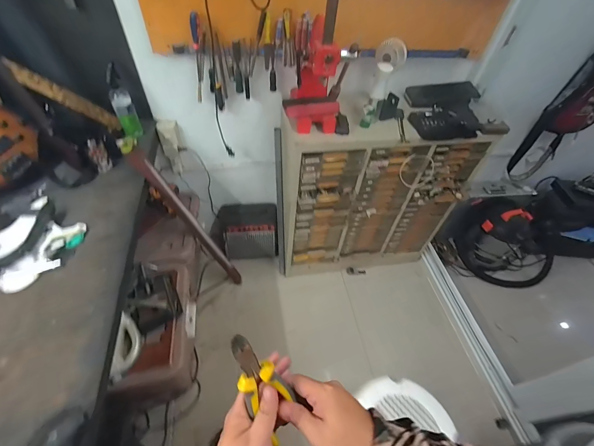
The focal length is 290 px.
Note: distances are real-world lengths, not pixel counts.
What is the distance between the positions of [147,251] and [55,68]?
0.69 m

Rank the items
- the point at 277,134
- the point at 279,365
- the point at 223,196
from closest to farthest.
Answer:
the point at 279,365 → the point at 277,134 → the point at 223,196

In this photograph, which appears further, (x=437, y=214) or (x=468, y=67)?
(x=437, y=214)

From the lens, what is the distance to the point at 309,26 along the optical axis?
979 millimetres

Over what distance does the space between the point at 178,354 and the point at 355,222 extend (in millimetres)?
881

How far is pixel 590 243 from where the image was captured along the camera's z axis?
1.78 m

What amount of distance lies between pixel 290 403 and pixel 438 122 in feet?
3.44

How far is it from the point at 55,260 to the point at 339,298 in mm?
1288

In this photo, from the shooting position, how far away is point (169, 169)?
1.35 metres

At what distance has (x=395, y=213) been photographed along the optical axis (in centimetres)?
133.9

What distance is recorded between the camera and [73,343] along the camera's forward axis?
2.035ft

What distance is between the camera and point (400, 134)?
1044 mm

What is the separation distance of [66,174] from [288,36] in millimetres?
859

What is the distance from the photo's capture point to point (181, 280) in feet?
3.64

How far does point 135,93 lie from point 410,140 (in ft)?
3.38

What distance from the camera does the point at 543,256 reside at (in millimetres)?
1777

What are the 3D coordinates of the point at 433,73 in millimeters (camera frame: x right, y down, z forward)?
(592, -649, 1259)

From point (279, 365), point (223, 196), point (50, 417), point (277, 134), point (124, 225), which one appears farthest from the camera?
point (223, 196)

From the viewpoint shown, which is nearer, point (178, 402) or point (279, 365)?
point (279, 365)

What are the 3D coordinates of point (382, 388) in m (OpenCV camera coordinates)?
(0.263, 0.510, 0.894)

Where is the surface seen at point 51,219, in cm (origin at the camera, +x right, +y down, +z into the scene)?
(-67.8, -0.8, 80.4)

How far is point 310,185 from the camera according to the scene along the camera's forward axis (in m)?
1.11
